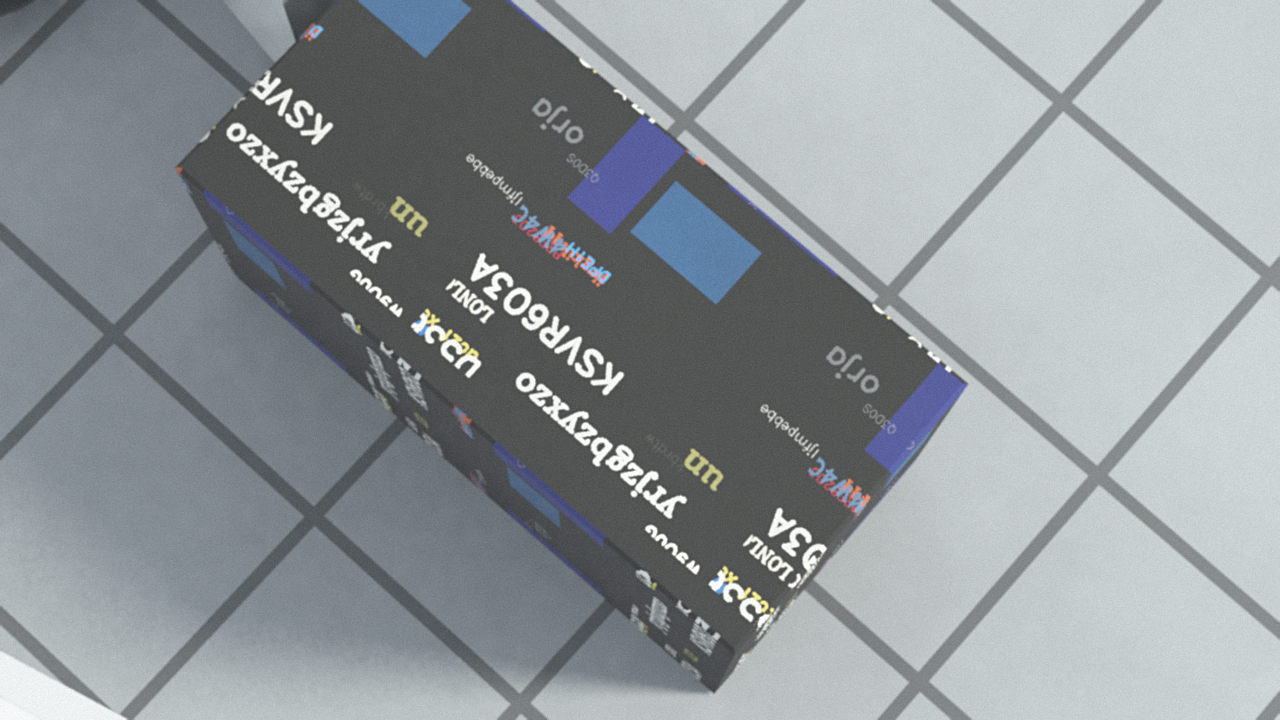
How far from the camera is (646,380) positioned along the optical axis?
0.433m

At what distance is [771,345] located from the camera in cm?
43.4

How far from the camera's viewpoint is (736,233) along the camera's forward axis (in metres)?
0.439

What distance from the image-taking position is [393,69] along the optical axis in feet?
1.457

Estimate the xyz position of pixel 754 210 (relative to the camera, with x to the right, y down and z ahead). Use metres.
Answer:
(0.020, -0.026, 0.440)

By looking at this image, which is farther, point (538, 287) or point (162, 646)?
point (162, 646)

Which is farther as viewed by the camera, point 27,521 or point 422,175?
point 27,521

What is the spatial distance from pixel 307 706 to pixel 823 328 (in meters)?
0.135

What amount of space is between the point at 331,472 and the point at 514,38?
10.6cm

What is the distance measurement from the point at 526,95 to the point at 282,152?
0.143 ft

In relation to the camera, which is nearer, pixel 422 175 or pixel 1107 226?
pixel 422 175

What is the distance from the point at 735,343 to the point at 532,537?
0.087m

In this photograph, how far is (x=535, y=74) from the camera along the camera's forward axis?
0.444 metres

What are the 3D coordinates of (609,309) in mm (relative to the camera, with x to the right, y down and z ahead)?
(-5, -9, 435)

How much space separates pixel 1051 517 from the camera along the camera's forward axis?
1.658 ft

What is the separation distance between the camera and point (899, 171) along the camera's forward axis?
52.0 centimetres

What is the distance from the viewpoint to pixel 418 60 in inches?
17.50

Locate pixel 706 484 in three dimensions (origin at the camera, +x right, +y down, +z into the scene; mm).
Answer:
(11, 21, 429)

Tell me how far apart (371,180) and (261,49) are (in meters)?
0.096

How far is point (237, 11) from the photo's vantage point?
517 mm
